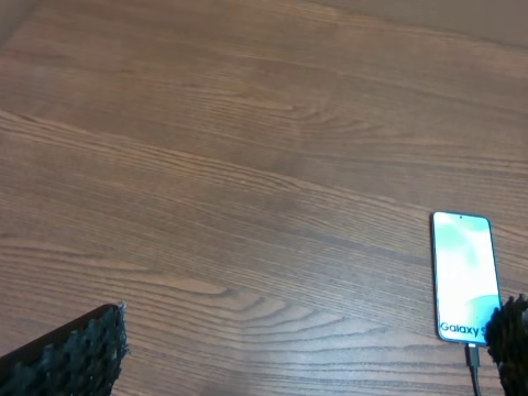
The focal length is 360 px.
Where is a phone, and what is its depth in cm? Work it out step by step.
Pixel: (466, 287)
Edge pixels: (462, 213), (470, 343)
Span in the image = sqrt((470 - 462)^2 + (343 - 213)^2) = 130 px
True span ≈ 15.7 cm
Distance = focal length * true span / span in the image = 360 * 15.7 / 130 = 43.5 cm
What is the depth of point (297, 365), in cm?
37.4
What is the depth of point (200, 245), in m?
0.426
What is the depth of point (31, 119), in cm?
49.4
